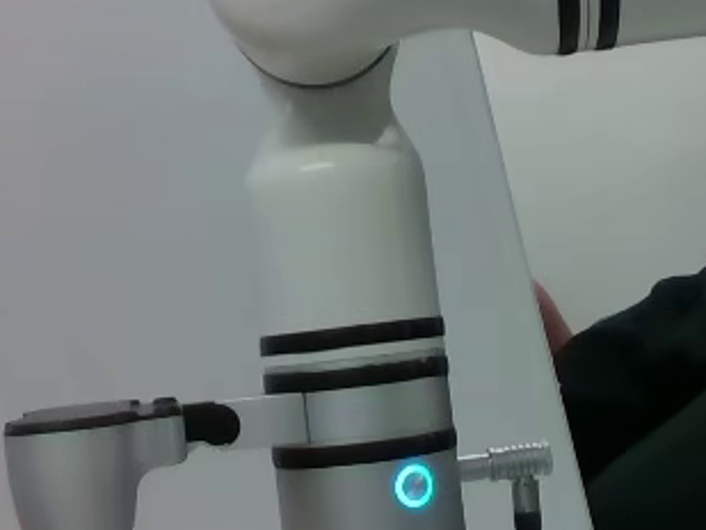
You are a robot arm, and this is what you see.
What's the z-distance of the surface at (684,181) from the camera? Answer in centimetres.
211.7 cm, roughly.
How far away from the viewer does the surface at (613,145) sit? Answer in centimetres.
About 212.9 cm from the camera.
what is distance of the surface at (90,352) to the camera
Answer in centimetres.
84.7 cm, roughly.
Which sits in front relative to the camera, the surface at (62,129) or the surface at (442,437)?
The surface at (442,437) is nearer.
